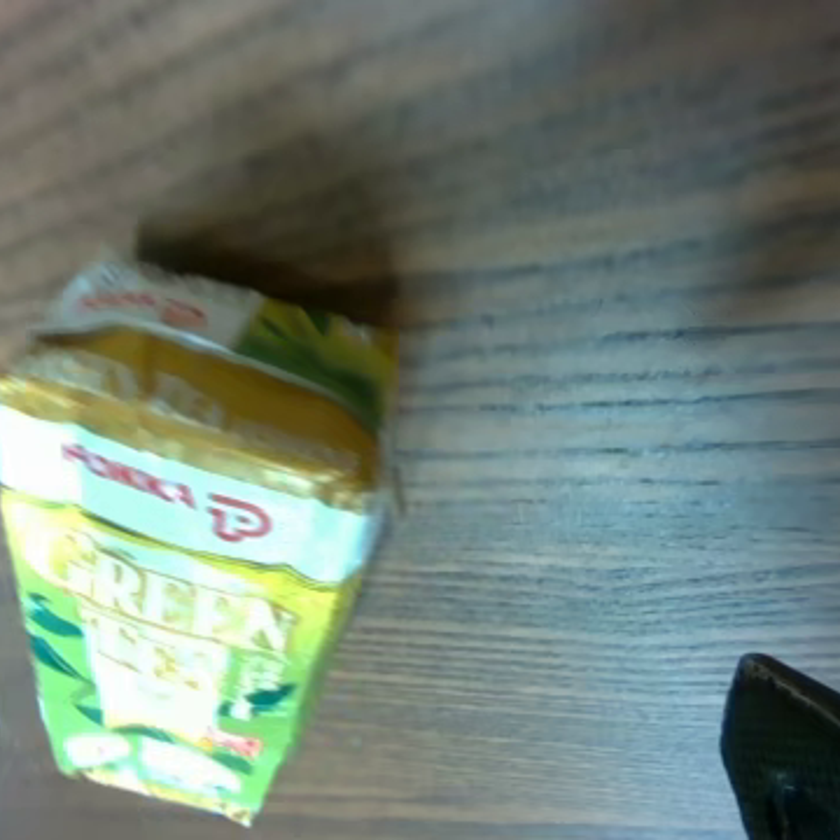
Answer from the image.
- For the hand to aim right at the packet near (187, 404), up or down according to its camera?
- up
- Where is the packet left-right relative to the gripper fingers, and how far? [centimeters] No need to be exact.
- left by 2 cm
- How far is the packet beyond where the jaws currently end, along the gripper axis? [centimeters] No need to be exact.
- 2 cm
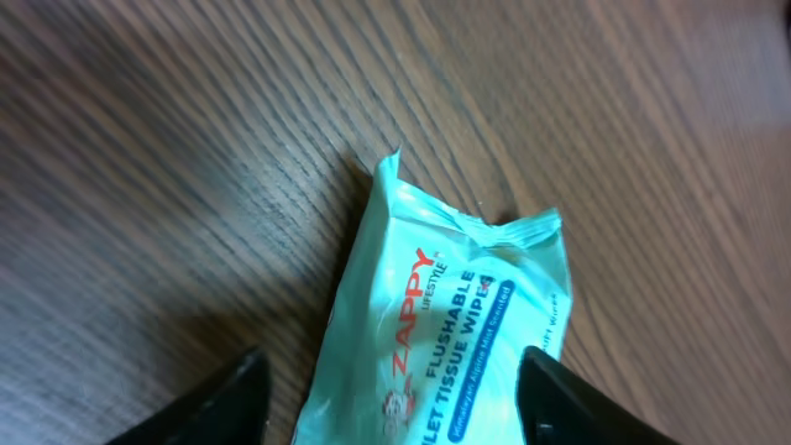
- How far is the packet beyond where the jaws currently end, along the gripper axis? [centimeters] No need to be exact.
- 2 cm
